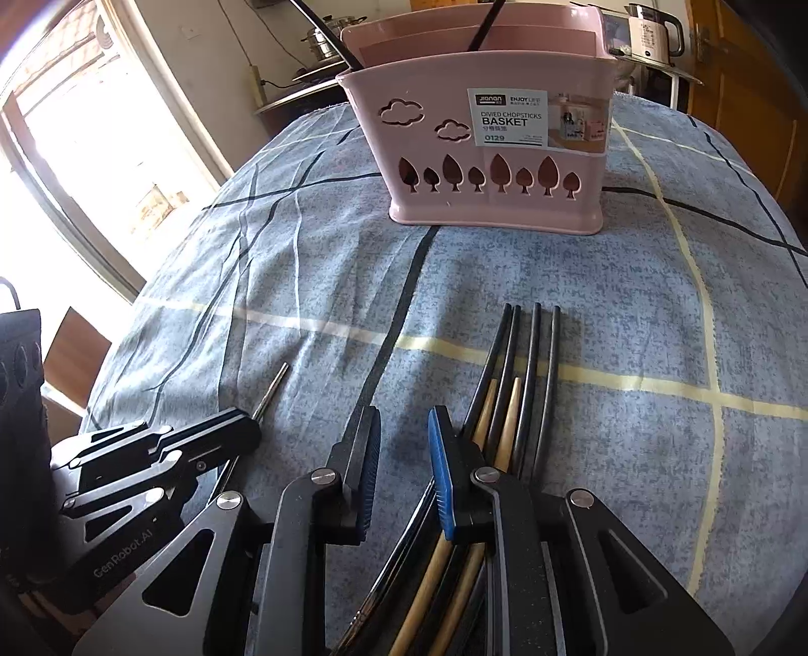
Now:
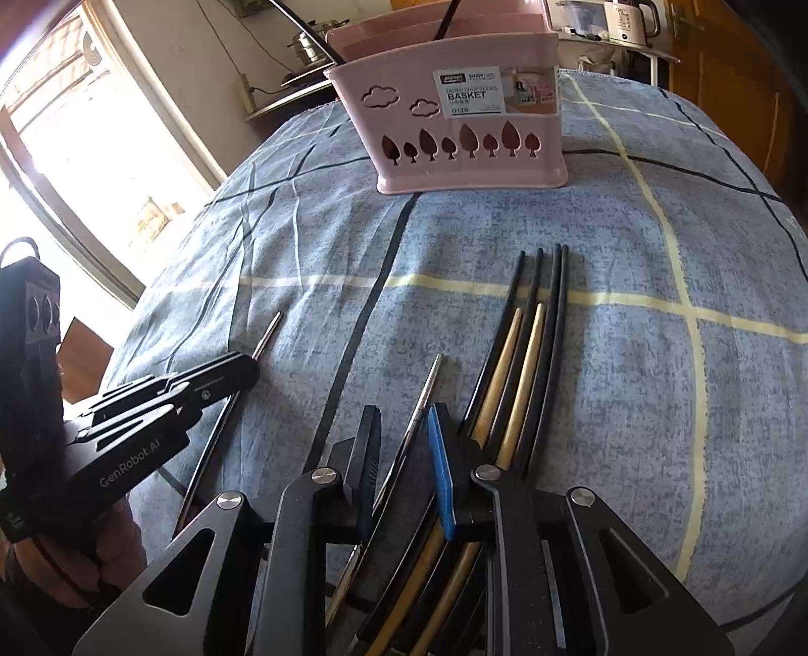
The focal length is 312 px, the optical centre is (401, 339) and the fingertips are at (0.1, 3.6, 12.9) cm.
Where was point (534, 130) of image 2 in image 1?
[576, 169]
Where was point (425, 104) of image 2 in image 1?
[454, 126]
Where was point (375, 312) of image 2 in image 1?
[385, 379]
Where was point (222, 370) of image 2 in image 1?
[219, 436]
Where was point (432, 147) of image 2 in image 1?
[456, 176]
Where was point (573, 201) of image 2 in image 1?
[610, 255]
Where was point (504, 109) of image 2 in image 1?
[546, 142]
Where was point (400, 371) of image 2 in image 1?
[410, 456]
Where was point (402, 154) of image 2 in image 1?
[421, 181]
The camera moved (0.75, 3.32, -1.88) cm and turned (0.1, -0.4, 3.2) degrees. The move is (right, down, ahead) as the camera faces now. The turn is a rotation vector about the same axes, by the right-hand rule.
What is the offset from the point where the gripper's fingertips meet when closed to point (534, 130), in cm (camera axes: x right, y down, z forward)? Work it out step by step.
Match in image 1: (576, 169)
Lens distortion: noticeable, but triangulation still works here
Corrected for the turn = (576, 169) rotated by (-0.1, 0.4, -3.2) degrees = (569, 159)
Disparity in x = 569 - 534 = 35 px
Pixels from centre = 569 - 401 = 168 px
Depth = (focal length * move right - pixels from centre * move ahead) / disparity = (312 * 0.75 - 168 * (-1.88)) / 35 = (234 - (-315.84)) / 35 = 549.84 / 35 = 15.7 cm
Right of the camera: about 8.7 cm
Down from the camera: about -13.7 cm
Offset = (right, down, depth) - fingertips = (8.7, -13.7, 15.7) - (0.1, 3.6, 12.9) = (8.6, -17.3, 2.8) cm
Is that point where the fingertips would close? no
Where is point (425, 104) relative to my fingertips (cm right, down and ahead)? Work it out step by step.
Match in image 1: (454, 126)
Lens distortion: too large to triangulate
Depth by eye: about 15.2 cm
Right of the camera: about 1.5 cm
Down from the camera: about -14.5 cm
Offset = (right, down, depth) - fingertips = (1.5, -14.5, 15.2) - (0.1, 3.6, 12.9) = (1.4, -18.1, 2.3) cm
Is that point where the fingertips would close? no
